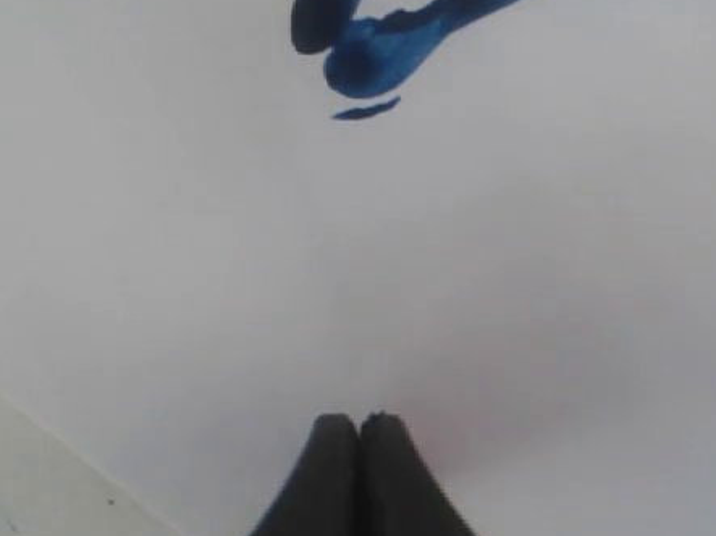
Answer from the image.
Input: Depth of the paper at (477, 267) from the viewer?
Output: 13.8 cm
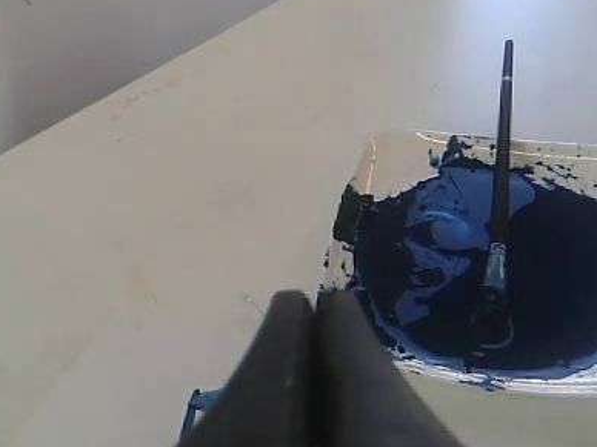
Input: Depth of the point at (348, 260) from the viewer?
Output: 58.0 cm
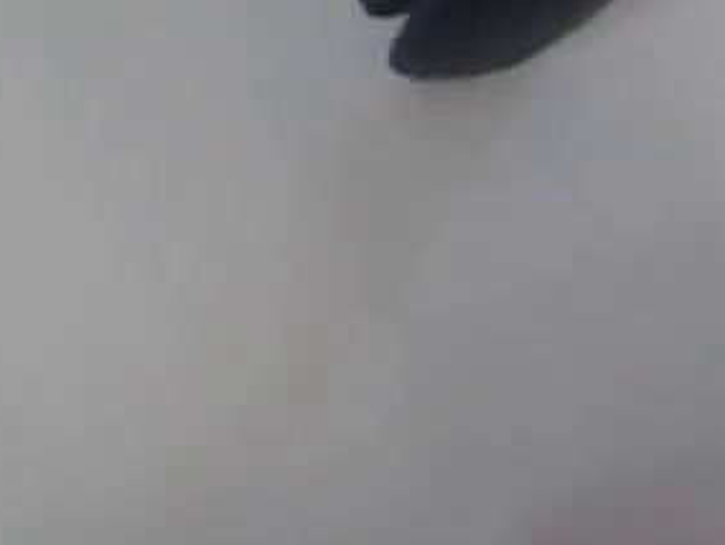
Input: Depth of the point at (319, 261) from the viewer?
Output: 12.9 cm
